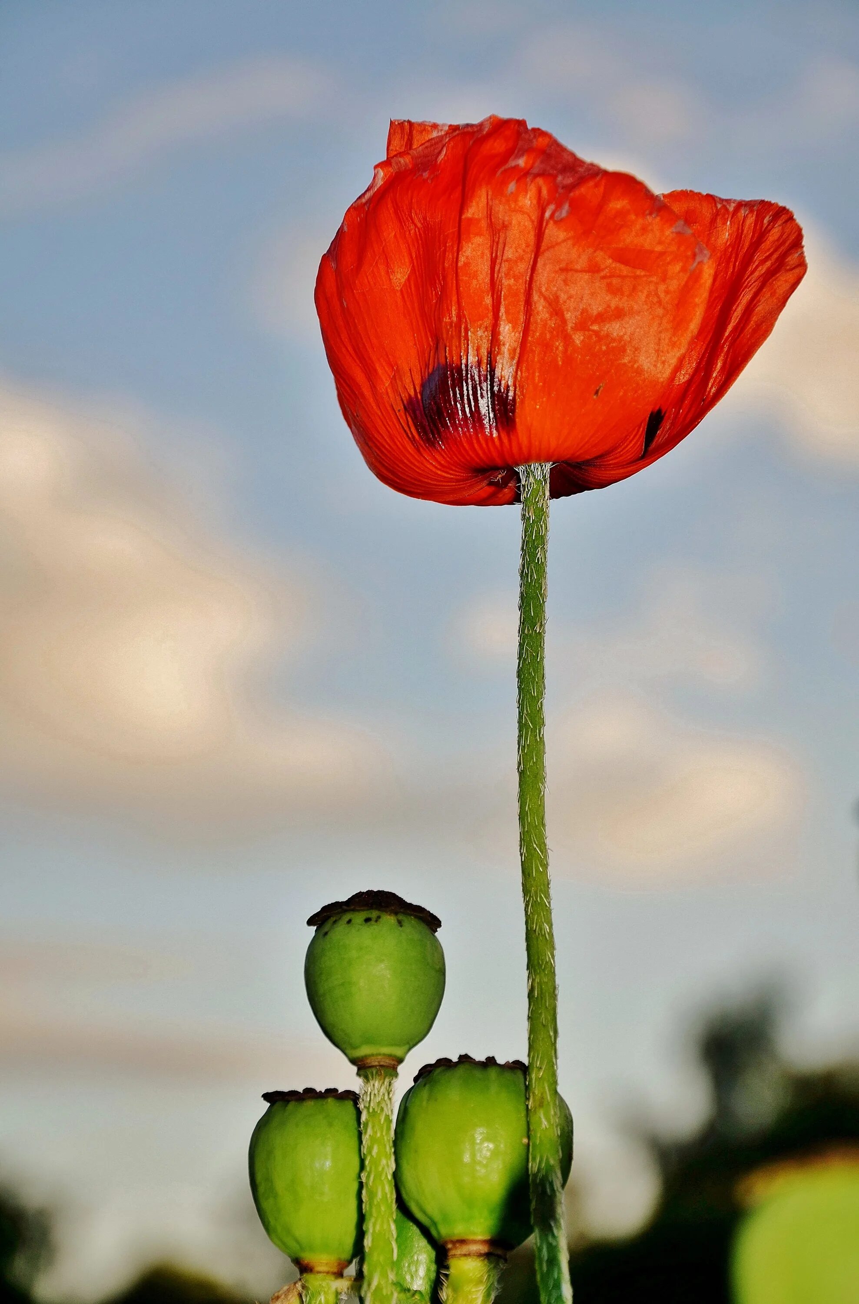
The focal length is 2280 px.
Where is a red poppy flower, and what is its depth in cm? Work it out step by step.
Location: (538, 309)
Opposite edges: (323, 333), (800, 278)
Size in the image = √((800 - 323)² + (333 - 278)²) = 480 px
Real size ≈ 9.3 cm
Depth = focal length · real size / size in the image = 2280 · 9.3 / 480 = 44.2 cm
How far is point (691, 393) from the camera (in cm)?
45.9
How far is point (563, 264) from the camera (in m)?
0.431
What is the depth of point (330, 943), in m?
0.475
